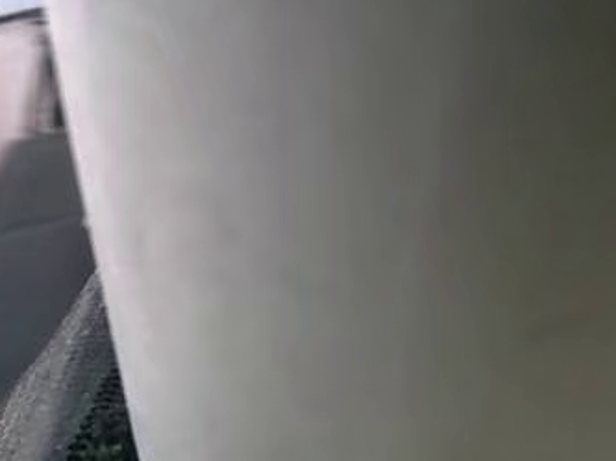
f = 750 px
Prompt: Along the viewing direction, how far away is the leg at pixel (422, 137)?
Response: 0.043 m.

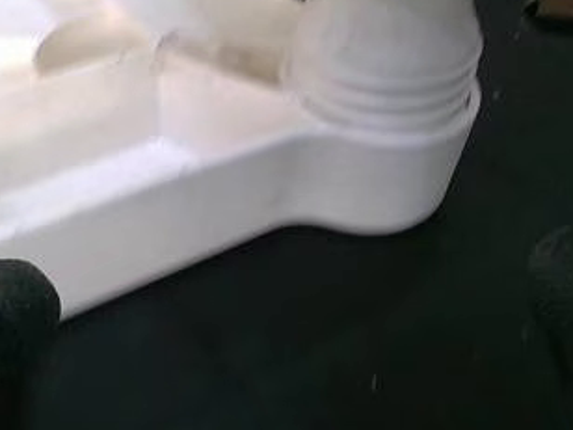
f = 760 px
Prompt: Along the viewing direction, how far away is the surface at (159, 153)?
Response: 0.221 m.

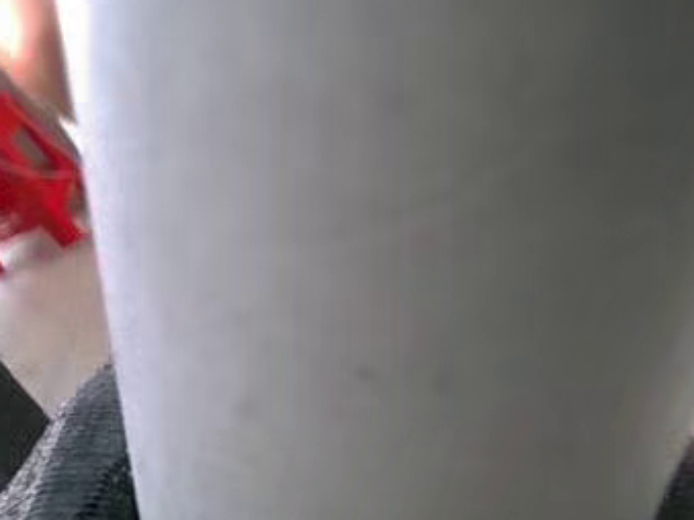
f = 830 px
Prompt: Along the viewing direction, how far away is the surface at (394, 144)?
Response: 0.043 m.

